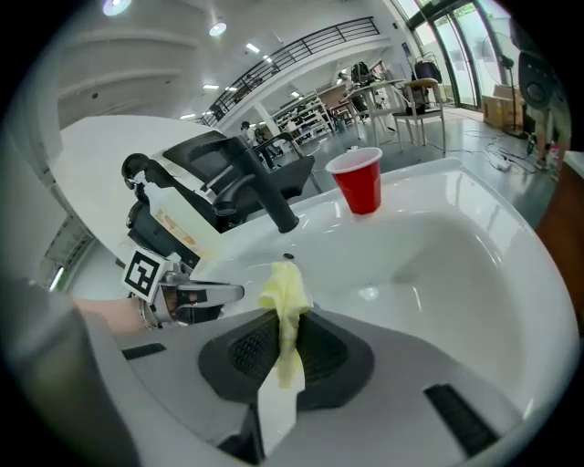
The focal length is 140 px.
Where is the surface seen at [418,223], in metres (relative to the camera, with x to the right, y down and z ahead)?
(0.167, -0.021, 0.143)

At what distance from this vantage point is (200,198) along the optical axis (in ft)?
2.61

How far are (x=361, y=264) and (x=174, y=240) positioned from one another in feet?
4.72

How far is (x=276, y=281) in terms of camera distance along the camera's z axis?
104mm

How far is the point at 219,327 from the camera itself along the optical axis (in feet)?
0.20

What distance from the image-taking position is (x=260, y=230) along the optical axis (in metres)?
0.32

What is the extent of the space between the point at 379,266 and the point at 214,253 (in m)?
0.40

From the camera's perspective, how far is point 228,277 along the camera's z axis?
1.145 ft

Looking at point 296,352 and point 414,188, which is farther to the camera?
point 414,188

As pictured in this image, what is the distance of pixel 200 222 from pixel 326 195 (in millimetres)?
329

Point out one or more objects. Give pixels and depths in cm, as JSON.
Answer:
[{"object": "cloth", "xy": [285, 314], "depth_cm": 8.7}]

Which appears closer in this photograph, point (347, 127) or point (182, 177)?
point (182, 177)

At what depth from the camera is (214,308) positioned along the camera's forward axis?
0.20 m

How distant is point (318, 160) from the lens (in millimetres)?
2143

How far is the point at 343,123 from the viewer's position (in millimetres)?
3104

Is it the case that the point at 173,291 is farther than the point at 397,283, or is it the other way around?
the point at 397,283

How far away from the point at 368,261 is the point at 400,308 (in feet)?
0.31

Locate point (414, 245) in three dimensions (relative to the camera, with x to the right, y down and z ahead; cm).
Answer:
(16.8, 1.0, 15.2)
